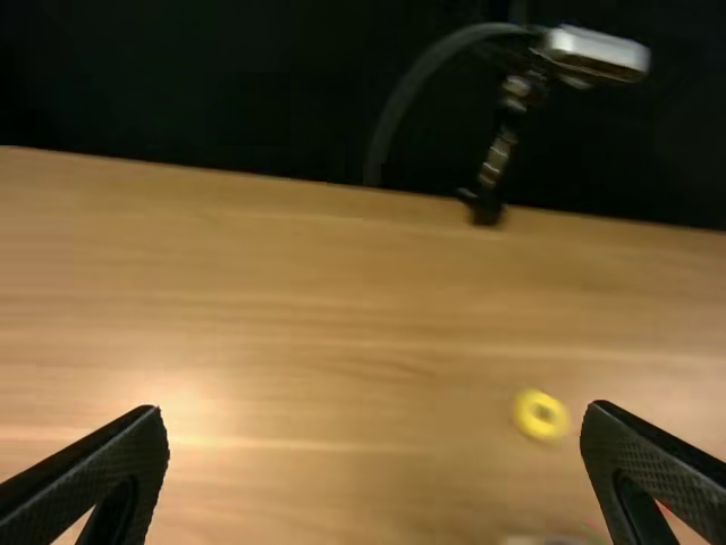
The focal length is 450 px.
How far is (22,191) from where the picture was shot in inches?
20.09

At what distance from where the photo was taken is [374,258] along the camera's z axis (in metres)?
0.55

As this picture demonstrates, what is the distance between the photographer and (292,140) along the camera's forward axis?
0.69m

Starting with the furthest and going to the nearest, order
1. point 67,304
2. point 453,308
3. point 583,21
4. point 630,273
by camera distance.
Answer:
point 630,273
point 583,21
point 453,308
point 67,304

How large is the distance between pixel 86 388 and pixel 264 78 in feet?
1.46

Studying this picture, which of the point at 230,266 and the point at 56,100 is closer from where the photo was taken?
the point at 230,266

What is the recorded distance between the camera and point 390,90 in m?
0.62

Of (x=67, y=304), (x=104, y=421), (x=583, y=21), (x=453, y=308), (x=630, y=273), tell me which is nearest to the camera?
(x=104, y=421)

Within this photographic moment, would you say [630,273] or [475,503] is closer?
[475,503]

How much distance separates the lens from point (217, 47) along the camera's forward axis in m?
0.57

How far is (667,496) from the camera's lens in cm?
6.0

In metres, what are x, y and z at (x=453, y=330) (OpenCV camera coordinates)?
(0.097, 0.068, 0.501)

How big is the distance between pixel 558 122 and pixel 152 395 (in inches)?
25.77

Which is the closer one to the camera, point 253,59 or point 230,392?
point 230,392

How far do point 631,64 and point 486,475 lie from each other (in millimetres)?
393

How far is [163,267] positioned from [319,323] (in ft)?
0.59

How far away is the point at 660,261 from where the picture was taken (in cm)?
63.6

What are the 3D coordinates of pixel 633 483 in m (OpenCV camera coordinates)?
(0.040, 0.032, 0.067)

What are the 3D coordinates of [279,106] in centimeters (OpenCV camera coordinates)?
(-12.7, -23.9, 64.5)

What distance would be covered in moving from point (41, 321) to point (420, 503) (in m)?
0.39

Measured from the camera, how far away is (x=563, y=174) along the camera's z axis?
751 mm

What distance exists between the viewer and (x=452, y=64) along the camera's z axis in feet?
1.93

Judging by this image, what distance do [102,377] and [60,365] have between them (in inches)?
1.58
